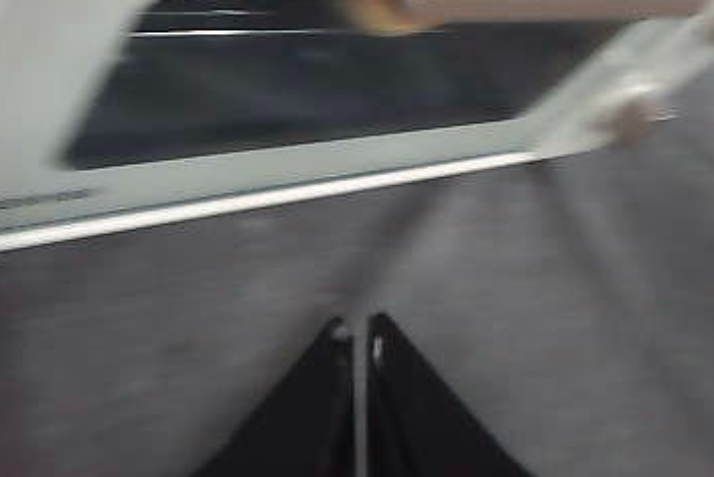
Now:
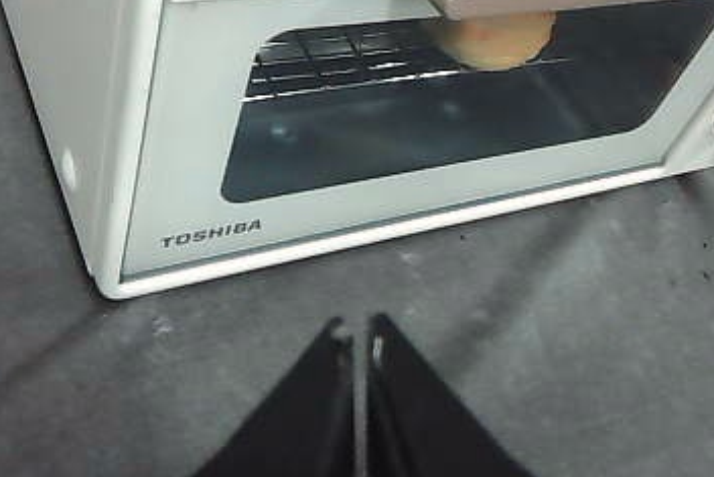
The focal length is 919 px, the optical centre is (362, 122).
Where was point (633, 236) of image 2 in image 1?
[484, 221]
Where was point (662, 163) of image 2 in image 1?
[529, 150]
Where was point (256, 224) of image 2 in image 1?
[87, 193]
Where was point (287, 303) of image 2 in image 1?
[109, 274]
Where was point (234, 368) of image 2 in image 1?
[38, 353]
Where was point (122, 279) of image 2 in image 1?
out of view
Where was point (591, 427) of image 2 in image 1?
hidden
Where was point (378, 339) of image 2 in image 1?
on the gripper
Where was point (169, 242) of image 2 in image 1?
out of view
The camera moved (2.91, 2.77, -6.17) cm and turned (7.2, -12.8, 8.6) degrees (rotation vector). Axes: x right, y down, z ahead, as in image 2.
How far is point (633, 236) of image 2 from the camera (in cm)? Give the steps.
Same point in image 1: (484, 221)
Lens distortion: small
Corrected for the turn = (484, 221) rotated by (-7.2, 12.8, -8.6) degrees = (732, 312)
Shift in x = 732 - 633 = 99 px
Pixels from centre = 732 - 362 = 370 px
Depth = (focal length · move right - pixels from centre · move ahead) / shift = (919 · 2.91 - 370 · (-6.17)) / 99 = (2674.29 - (-2282.9)) / 99 = 4957.19 / 99 = 50.1 cm
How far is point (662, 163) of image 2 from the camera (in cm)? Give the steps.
Same point in image 1: (529, 150)
Lens distortion: small
Corrected for the turn = (529, 150) rotated by (-7.2, 12.8, -8.6) degrees = (768, 229)
Shift in x = 768 - 662 = 106 px
Pixels from centre = 768 - 362 = 406 px
Depth = (focal length · move right - pixels from centre · move ahead) / shift = (919 · 2.91 - 406 · (-6.17)) / 106 = (2674.29 - (-2505.02)) / 106 = 5179.31 / 106 = 48.9 cm
